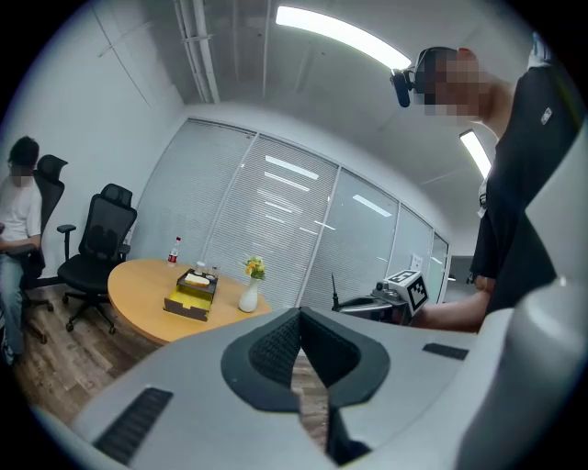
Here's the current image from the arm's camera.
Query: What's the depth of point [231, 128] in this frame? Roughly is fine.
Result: 141 centimeters
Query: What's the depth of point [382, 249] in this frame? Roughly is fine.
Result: 168 centimeters
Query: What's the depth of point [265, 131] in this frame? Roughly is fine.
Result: 148 centimeters
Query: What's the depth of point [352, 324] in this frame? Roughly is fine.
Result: 8 centimeters
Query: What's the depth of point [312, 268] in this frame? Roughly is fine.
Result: 148 centimeters
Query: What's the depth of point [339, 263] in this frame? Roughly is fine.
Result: 154 centimeters
